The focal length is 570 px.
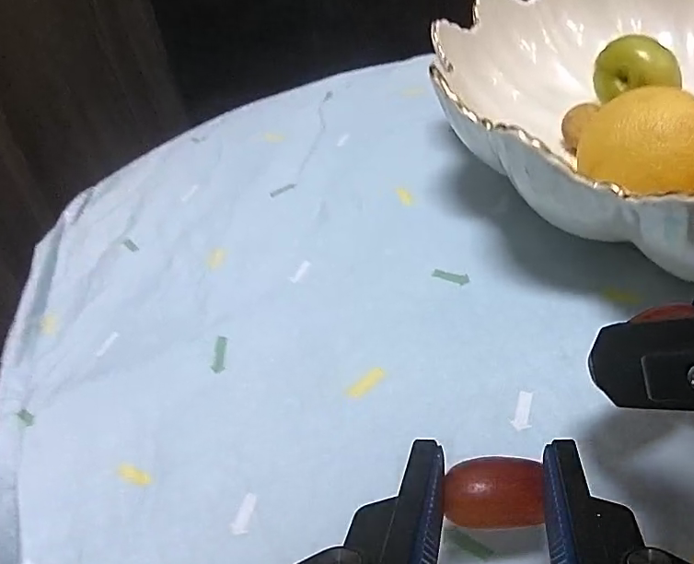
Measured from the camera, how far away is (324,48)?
1.881ft

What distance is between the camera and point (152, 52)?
0.611 meters

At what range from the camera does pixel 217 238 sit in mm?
281

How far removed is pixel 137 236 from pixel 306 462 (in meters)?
0.183

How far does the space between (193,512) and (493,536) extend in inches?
3.80

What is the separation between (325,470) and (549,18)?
0.282 m

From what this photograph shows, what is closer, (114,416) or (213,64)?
(114,416)

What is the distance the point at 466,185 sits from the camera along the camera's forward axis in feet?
0.880

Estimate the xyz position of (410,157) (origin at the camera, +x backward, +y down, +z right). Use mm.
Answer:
(-298, -67, 33)

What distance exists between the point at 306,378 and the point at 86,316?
131 millimetres

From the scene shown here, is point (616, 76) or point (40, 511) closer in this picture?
point (40, 511)

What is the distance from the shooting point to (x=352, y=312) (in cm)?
22.1

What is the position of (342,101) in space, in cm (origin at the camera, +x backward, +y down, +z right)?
(-37.1, -12.1, -0.7)

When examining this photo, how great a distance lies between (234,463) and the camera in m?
0.182

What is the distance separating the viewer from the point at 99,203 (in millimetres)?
344

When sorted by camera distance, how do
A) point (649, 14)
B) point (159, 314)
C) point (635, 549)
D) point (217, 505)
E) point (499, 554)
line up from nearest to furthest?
point (635, 549), point (499, 554), point (217, 505), point (159, 314), point (649, 14)

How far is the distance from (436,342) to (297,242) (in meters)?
0.093

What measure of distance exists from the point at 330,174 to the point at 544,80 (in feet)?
0.424

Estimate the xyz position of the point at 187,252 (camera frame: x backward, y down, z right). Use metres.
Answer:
(-0.279, -0.015, -0.082)

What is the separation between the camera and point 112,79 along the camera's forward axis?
0.590 metres

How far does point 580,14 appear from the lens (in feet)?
0.994

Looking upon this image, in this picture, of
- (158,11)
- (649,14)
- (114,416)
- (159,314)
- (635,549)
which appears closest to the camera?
(635,549)

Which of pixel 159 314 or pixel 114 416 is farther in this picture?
pixel 159 314
